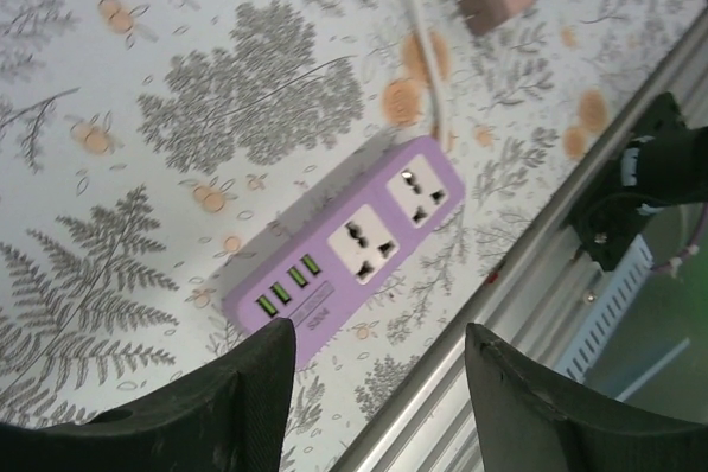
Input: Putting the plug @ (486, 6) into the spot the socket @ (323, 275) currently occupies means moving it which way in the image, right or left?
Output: left
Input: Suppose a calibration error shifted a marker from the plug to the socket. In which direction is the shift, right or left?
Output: left
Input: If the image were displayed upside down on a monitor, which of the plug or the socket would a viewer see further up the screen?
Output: the socket
